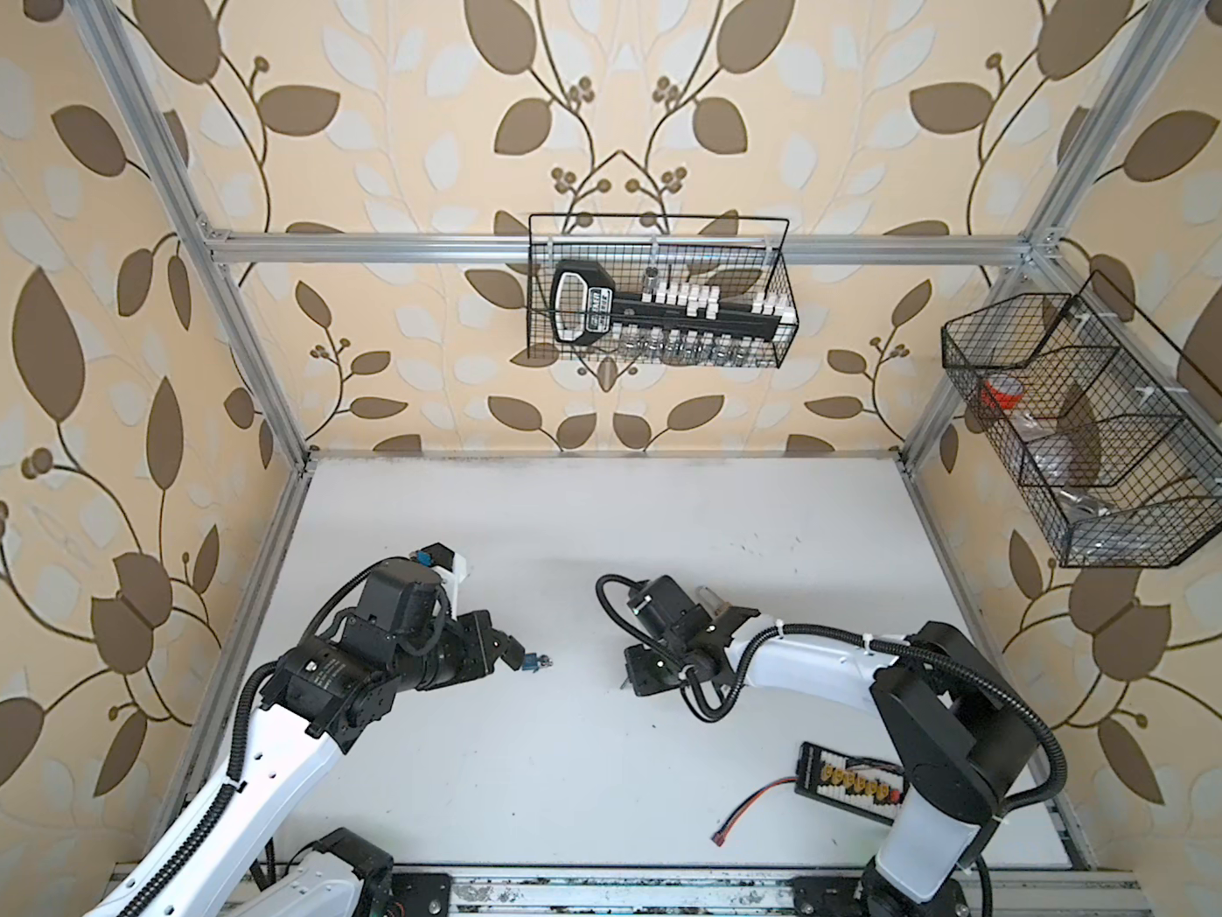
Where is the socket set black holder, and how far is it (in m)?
(682, 313), 0.840 m
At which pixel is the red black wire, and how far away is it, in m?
(739, 810), 0.823 m
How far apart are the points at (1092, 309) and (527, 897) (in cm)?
100.7
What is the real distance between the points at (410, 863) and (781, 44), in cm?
108.5
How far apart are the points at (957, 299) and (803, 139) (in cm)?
38.4
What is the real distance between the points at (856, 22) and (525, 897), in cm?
109.8
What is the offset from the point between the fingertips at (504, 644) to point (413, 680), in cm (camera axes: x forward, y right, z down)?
-15.3, -6.9, 0.3
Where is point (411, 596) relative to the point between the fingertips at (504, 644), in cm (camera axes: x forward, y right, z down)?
-18.7, -6.3, -7.8
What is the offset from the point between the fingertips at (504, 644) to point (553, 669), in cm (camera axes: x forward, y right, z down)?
20.7, 5.3, 7.7
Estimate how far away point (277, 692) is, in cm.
49.6
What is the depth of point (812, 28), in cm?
75.1
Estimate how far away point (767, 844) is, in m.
0.816
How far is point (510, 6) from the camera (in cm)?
73.9
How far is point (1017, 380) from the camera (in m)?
0.880
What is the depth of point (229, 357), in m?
1.063
